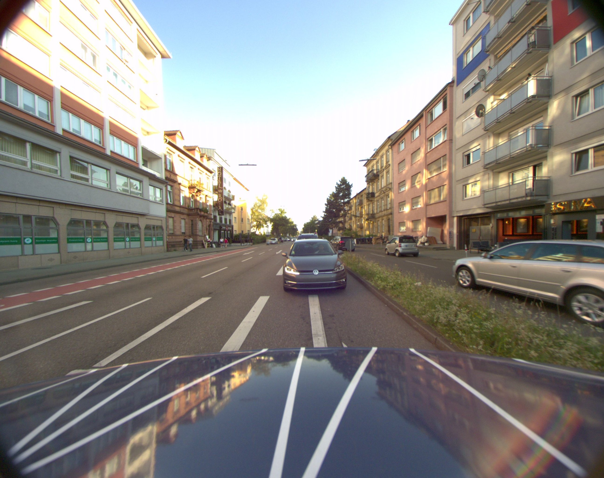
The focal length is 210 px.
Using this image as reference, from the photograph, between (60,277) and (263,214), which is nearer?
(60,277)

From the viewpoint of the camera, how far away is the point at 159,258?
19.3 metres

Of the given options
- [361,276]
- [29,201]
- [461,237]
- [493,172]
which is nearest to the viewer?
[361,276]

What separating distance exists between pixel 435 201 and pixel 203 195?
3199cm

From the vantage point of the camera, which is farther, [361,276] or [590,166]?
[590,166]

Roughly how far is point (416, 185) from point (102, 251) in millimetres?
32255

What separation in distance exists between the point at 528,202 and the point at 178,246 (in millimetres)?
32118

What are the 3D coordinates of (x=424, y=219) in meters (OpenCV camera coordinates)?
(14.21, -2.60, 24.93)

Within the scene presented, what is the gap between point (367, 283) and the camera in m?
6.91

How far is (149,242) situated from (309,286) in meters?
22.8

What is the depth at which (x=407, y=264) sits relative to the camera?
1238cm

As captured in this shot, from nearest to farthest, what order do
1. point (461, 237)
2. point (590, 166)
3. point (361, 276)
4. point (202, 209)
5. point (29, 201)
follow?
point (361, 276), point (590, 166), point (29, 201), point (461, 237), point (202, 209)

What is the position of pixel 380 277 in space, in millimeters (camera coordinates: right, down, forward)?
(2429, 1128, 6692)

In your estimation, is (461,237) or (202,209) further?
(202,209)

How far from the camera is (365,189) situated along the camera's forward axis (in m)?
46.8

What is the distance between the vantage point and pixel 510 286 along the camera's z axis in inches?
186

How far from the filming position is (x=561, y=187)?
11509 mm

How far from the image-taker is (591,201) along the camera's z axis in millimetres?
10285

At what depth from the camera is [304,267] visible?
18.4ft

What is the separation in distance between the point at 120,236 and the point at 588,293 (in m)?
25.8

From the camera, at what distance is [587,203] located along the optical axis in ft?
33.9

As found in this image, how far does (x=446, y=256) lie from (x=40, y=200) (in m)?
26.5

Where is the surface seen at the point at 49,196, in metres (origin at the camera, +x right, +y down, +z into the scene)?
(-15.18, -2.69, 12.71)
